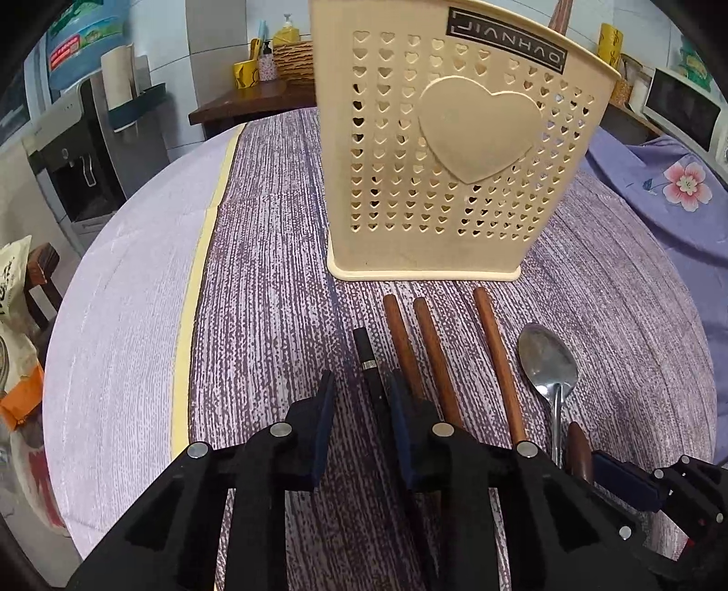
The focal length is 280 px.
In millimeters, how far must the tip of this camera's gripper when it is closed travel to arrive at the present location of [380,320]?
35

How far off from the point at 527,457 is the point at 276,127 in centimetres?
42.3

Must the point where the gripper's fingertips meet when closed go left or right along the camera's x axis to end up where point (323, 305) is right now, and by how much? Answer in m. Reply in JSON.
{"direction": "left", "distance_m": 0.022}

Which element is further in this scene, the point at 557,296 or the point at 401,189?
the point at 557,296

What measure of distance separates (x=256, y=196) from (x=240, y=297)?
0.114 meters

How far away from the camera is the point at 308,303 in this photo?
15.6 centimetres

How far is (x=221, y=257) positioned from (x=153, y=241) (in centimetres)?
8.7

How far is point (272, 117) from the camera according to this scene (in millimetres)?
343

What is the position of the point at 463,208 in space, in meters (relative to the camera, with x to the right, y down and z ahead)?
(0.050, -0.048, 0.127)

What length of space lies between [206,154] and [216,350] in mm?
286

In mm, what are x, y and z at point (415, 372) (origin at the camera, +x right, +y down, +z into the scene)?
(25, 33, 132)

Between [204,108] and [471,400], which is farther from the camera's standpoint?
[204,108]

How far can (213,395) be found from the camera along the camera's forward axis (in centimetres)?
12.1

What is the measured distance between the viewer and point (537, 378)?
12.5 centimetres

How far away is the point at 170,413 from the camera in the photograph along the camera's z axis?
4.41 inches

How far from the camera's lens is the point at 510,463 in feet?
0.212

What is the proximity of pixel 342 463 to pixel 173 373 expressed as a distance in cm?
10.2

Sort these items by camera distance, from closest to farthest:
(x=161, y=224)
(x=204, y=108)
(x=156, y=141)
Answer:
(x=161, y=224) → (x=204, y=108) → (x=156, y=141)

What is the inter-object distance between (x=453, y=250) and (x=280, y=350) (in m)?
0.110

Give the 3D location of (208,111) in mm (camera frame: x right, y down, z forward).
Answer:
(-409, -510, 515)

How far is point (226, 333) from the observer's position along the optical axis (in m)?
0.142

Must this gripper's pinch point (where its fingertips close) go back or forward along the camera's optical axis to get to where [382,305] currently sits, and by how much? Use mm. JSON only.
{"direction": "forward", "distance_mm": 27}

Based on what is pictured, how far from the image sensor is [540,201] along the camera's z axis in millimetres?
121

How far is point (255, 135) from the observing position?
0.301 metres

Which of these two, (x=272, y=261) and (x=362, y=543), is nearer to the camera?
(x=362, y=543)

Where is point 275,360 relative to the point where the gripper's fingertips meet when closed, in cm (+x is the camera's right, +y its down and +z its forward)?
(-4.5, -0.7, 0.4)

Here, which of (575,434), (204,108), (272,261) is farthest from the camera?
(204,108)
